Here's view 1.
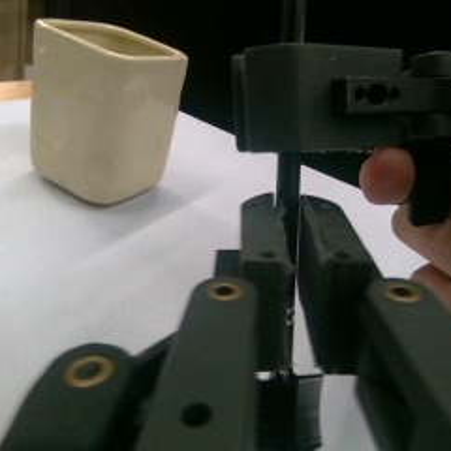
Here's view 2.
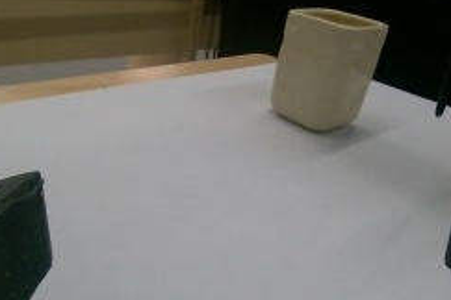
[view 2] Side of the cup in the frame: right.
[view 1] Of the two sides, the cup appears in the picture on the left.
